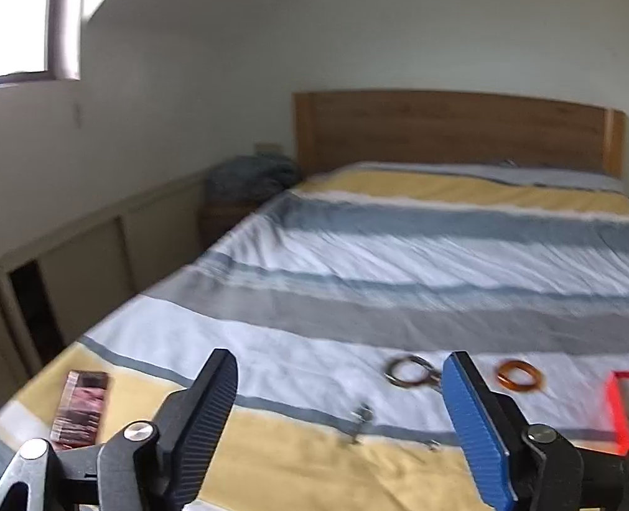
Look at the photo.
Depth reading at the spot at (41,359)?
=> 1107 millimeters.
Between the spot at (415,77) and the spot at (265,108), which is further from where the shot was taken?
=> The spot at (265,108).
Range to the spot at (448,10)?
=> 1644 millimeters.
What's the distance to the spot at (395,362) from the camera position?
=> 603 millimeters.
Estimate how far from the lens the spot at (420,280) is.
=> 880 millimeters.
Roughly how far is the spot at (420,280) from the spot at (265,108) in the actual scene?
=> 1623 millimeters.
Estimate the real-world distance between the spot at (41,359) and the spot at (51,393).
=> 844 millimeters.
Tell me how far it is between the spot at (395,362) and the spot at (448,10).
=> 1897 millimeters.
